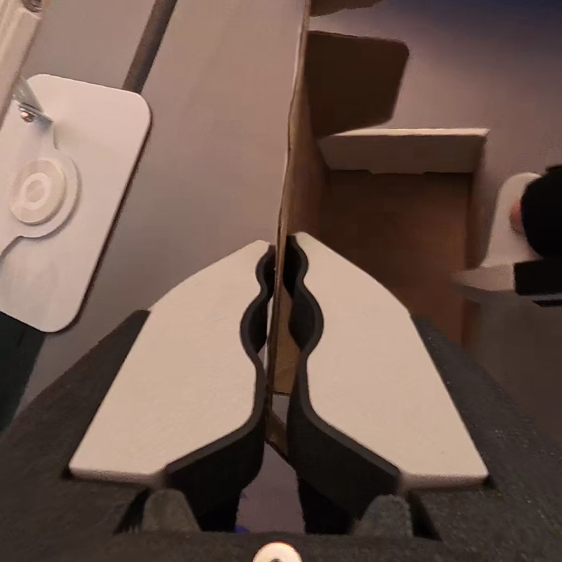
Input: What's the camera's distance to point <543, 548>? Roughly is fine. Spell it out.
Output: six centimetres
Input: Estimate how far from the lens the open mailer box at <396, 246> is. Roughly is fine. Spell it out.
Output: thirty centimetres
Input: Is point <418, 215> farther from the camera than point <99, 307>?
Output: no
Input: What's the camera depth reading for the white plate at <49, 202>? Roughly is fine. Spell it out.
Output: thirty-eight centimetres
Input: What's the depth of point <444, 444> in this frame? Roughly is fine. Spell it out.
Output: seven centimetres
